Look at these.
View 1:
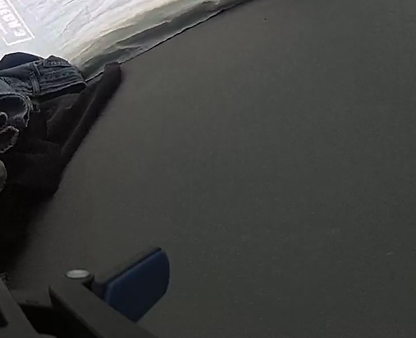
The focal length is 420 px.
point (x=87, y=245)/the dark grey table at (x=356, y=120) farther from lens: Point (x=87, y=245).
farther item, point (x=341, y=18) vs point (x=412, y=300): Point (x=341, y=18).
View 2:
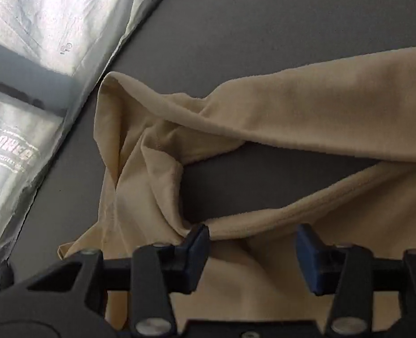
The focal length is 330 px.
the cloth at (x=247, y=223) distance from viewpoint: 8.3 inches.
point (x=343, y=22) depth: 8.2 inches.
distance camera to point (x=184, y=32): 13.8 inches.
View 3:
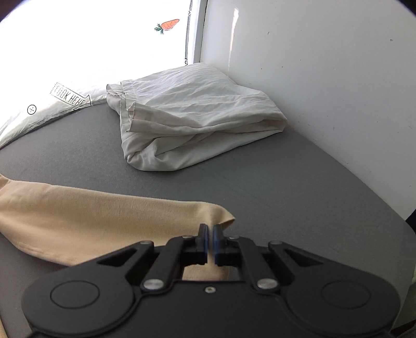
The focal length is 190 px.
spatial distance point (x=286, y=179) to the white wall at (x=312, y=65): 9.8 inches.
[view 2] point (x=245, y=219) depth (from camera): 8.5 inches.
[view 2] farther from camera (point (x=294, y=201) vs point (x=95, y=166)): Point (x=95, y=166).
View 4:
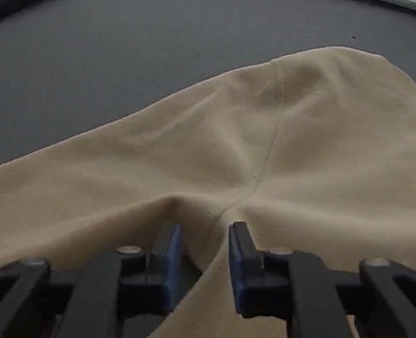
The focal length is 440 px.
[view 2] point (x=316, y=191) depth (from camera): 7.7 inches.
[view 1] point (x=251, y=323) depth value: 12.7 inches.
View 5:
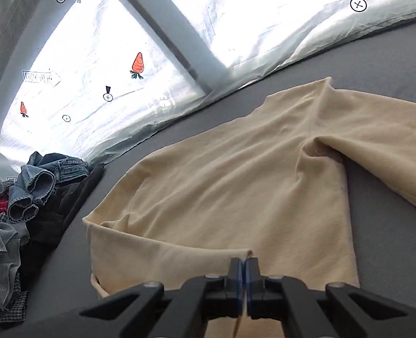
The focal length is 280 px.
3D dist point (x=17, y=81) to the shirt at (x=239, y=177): 28.9 inches.
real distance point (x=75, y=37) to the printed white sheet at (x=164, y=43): 8.6 inches.
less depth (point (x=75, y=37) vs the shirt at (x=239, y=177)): The shirt at (x=239, y=177).
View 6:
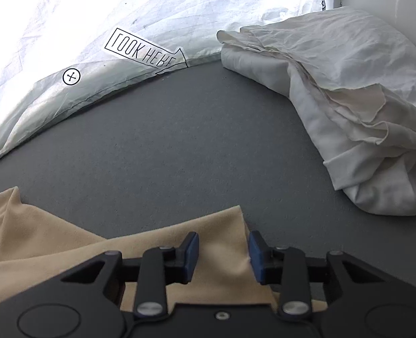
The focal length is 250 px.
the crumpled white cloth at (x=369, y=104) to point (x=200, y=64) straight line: 11.5 inches.
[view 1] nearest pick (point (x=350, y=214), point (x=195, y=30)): Point (x=350, y=214).
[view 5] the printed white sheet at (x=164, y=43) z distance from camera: 19.8 inches.
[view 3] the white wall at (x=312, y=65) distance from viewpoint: 12.0 inches.
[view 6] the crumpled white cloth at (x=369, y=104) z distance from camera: 5.5 inches.
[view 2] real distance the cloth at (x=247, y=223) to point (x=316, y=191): 1.9 inches.
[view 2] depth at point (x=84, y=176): 16.7 inches.
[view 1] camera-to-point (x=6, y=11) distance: 29.5 inches.
